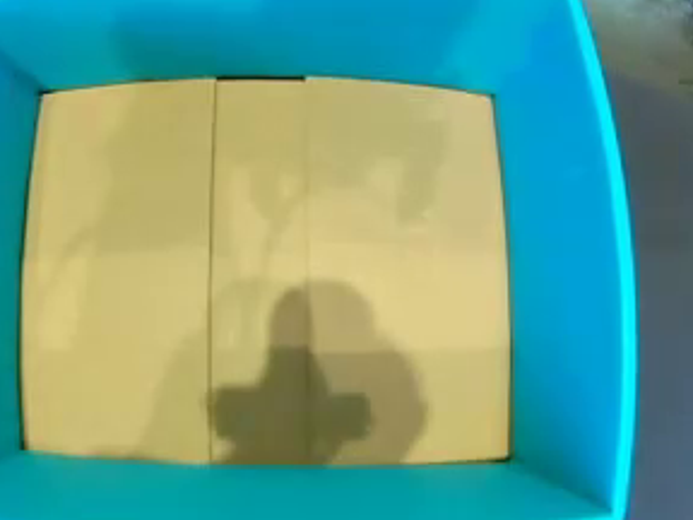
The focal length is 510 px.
Distance from the spot at (653,119) to the spot at (338,227)? Measure in inches.
Answer: 12.9
what depth is the spot at (338,227) at
Measure in inches.
Answer: 13.8
Depth of the spot at (518,126) from the viewer? Measure in inches.
Answer: 13.4
Could you estimate how far the spot at (191,335) is from the camera? Measure in inches.
Answer: 12.8
